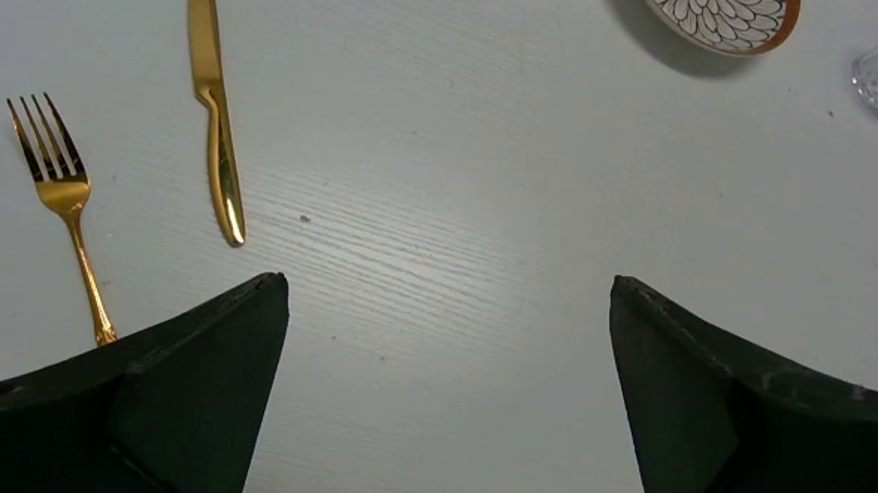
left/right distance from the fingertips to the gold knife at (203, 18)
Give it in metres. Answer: Left: 0.173 metres
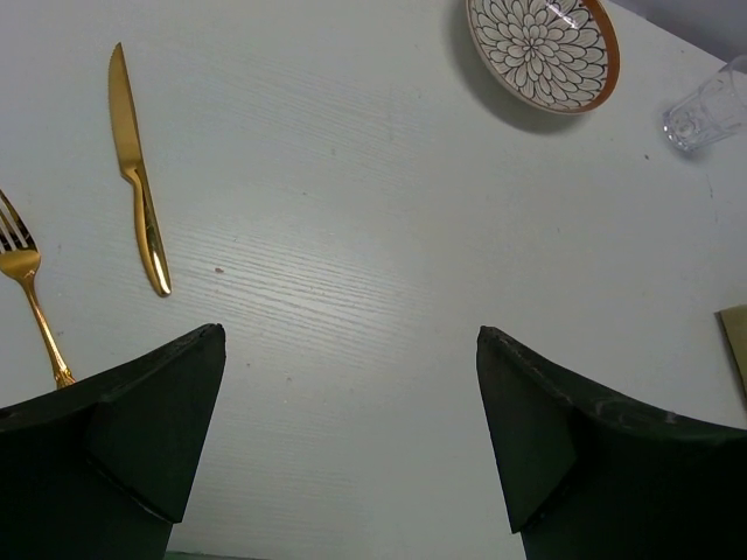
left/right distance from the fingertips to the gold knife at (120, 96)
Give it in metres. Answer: Left: 0.195 metres
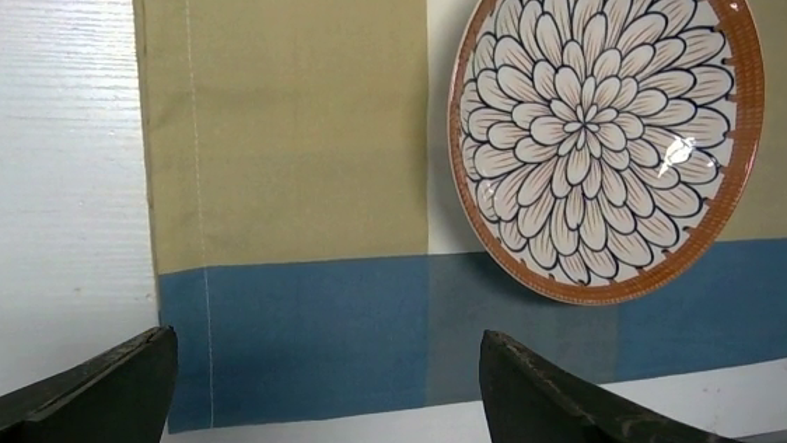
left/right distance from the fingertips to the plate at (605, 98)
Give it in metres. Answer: Right: 0.158 metres
